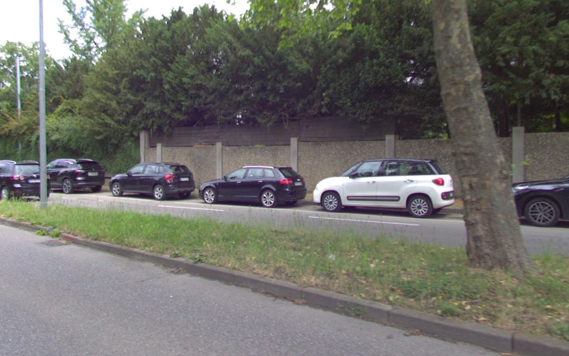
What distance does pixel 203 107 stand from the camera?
20466mm

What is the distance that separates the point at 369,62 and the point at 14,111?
2520 cm

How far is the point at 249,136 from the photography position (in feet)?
65.7

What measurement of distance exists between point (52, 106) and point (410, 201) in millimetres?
22968

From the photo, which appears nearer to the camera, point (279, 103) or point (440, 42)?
point (440, 42)

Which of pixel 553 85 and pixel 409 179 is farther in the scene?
pixel 553 85

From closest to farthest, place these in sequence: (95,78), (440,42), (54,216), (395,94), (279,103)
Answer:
(440,42)
(54,216)
(395,94)
(279,103)
(95,78)

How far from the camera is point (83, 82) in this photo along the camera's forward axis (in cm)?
2602

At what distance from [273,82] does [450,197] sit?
27.6ft

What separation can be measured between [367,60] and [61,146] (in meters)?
19.7

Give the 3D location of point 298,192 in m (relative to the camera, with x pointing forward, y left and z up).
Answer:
(15.00, -0.45, -0.47)

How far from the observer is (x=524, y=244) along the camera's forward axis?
8381mm

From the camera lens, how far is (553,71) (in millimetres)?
15628

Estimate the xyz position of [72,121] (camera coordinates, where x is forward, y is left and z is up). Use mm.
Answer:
(22850, 11632, 2990)

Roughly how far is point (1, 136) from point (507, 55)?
1263 inches

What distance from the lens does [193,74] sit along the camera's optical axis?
20.7 meters

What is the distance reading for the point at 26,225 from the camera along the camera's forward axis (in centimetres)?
943

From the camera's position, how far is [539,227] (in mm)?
10659

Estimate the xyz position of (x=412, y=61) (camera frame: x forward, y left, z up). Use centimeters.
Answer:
(1570, -445, 398)

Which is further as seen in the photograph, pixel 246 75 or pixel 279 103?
pixel 279 103

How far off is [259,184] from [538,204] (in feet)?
25.8

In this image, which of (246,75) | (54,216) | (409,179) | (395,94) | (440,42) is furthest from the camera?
(246,75)

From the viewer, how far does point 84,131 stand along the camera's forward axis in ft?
74.8
